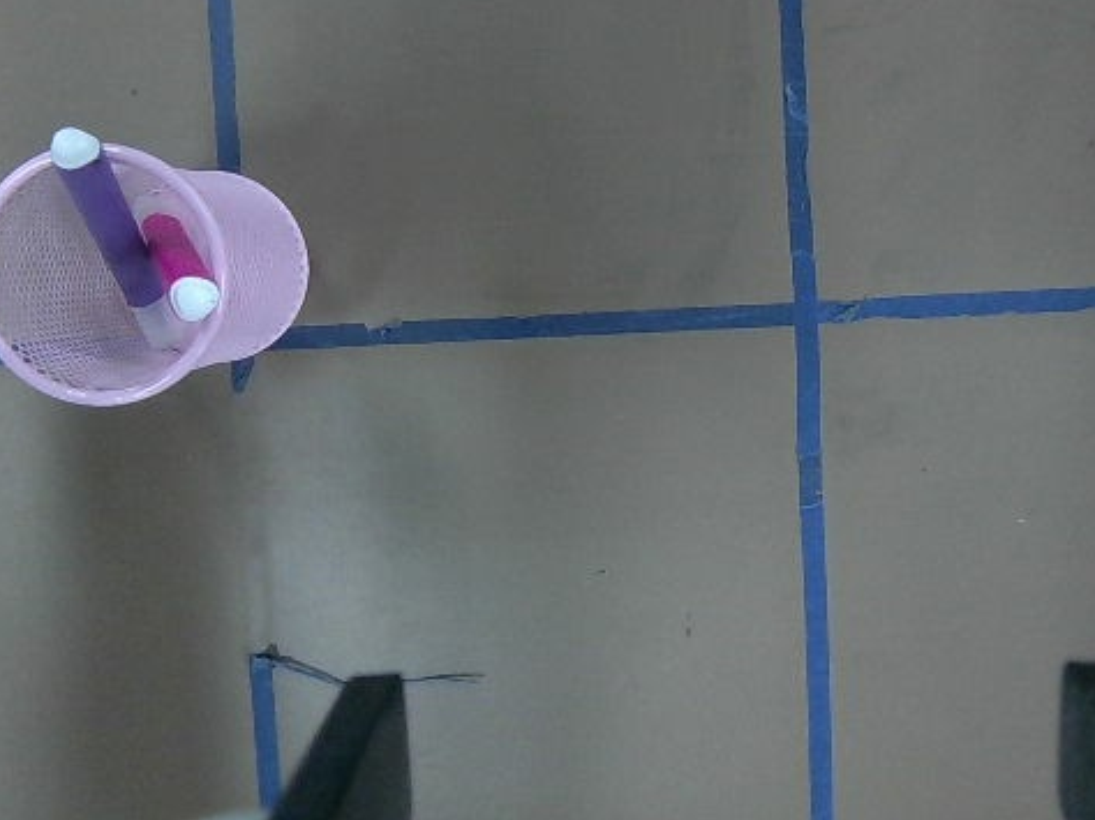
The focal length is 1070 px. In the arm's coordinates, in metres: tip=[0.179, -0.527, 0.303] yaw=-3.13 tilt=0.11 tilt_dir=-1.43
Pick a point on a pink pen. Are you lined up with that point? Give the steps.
Pink pen: pixel (192, 292)
Going straight down, the gripper lands at: (688, 436)
Gap right in the picture ~ -0.162 m
Gap up in the picture ~ 0.066 m
Picture right, in the arm's axes = (cos(yaw), sin(yaw)) = (cos(-3.13), sin(-3.13)) = (-1.000, -0.012)
Picture up, in the arm's axes = (-sin(yaw), cos(yaw)) = (0.012, -1.000)
Move = gap right * picture right + gap up * picture up = -0.162 * (-1.000, -0.012) + 0.066 * (0.012, -1.000) = (0.163, -0.064) m
New position = tip + move = (0.179, -0.527) + (0.163, -0.064) = (0.342, -0.591) m
Length of the move = sqrt(0.163**2 + (-0.064)**2) = 0.175 m
Lined up (within 0.02 m)? 0.175 >= 0.02, so no
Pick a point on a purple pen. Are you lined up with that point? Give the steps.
Purple pen: pixel (84, 172)
Going straight down, the gripper lands at: (688, 436)
Gap right in the picture ~ -0.198 m
Gap up in the picture ~ 0.106 m
Picture right, in the arm's axes = (cos(yaw), sin(yaw)) = (cos(-3.13), sin(-3.13)) = (-1.000, -0.012)
Picture up, in the arm's axes = (-sin(yaw), cos(yaw)) = (0.012, -1.000)
Move = gap right * picture right + gap up * picture up = -0.198 * (-1.000, -0.012) + 0.106 * (0.012, -1.000) = (0.199, -0.104) m
New position = tip + move = (0.179, -0.527) + (0.199, -0.104) = (0.378, -0.631) m
Length of the move = sqrt(0.199**2 + (-0.104)**2) = 0.225 m
Lined up (within 0.02 m)? 0.225 >= 0.02, so no
